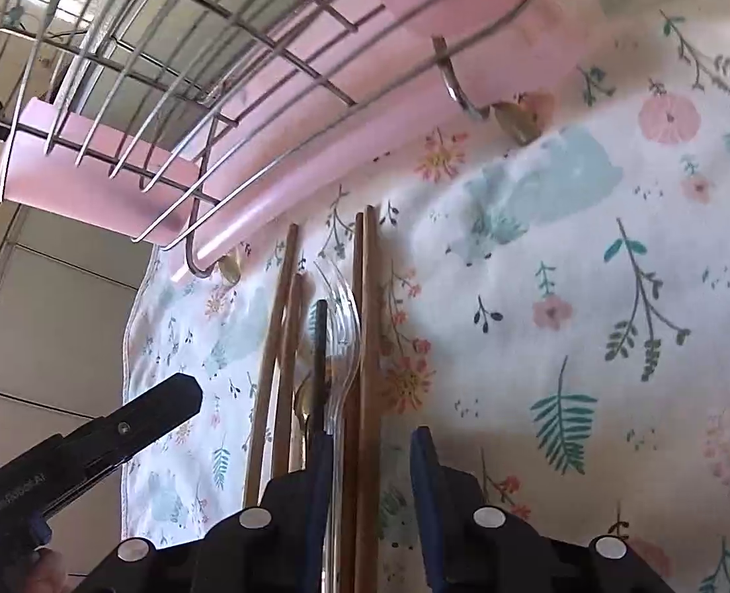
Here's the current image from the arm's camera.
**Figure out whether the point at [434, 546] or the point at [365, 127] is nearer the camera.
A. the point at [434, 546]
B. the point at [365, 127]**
A.

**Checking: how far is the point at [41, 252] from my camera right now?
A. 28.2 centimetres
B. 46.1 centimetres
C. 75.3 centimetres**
C.

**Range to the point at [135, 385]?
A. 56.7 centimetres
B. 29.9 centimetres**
B.

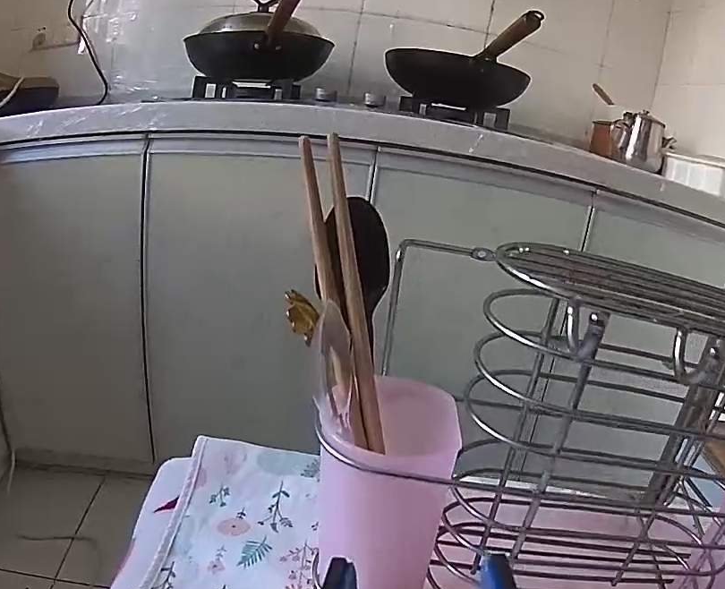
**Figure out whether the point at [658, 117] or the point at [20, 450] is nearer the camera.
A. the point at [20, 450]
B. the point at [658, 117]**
A.

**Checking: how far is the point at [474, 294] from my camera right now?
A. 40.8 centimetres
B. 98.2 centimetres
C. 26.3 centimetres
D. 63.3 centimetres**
B.

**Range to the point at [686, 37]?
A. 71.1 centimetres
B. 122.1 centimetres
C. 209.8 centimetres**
B.

